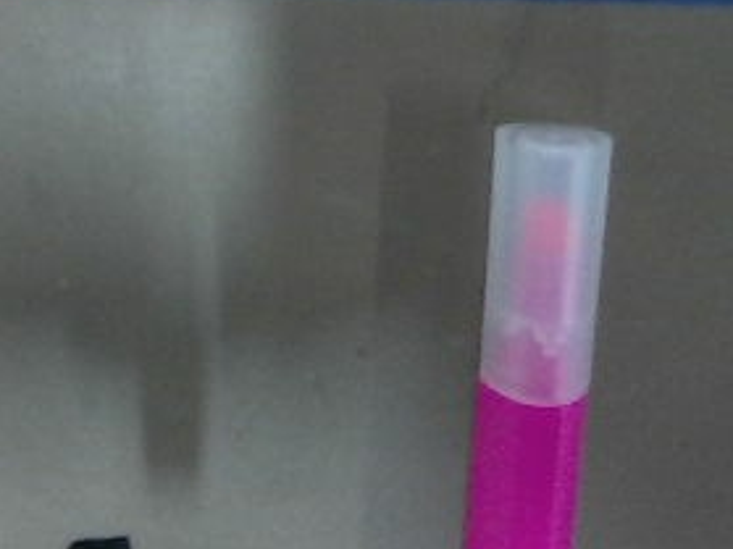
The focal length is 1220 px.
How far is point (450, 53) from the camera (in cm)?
16.7
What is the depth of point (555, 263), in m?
0.163
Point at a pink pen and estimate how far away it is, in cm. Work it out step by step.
Location: (547, 169)
Endpoints: (473, 440), (578, 449)
Apparent size = √((578 − 473)² + (449 − 440)²) = 105 px
Actual size ≈ 1.5 cm
Depth = focal length × actual size / apparent size = 1220 × 1.5 / 105 = 17.4 cm
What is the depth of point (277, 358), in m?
0.176
